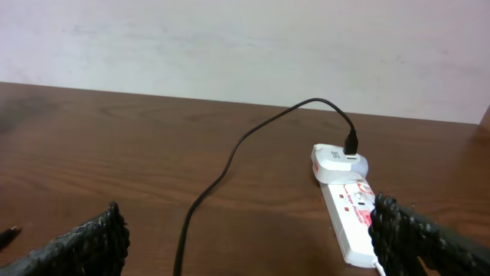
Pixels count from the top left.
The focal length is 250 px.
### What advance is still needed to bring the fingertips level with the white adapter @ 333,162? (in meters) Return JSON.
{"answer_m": 0.213}

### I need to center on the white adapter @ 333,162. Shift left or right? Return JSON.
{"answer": "right"}

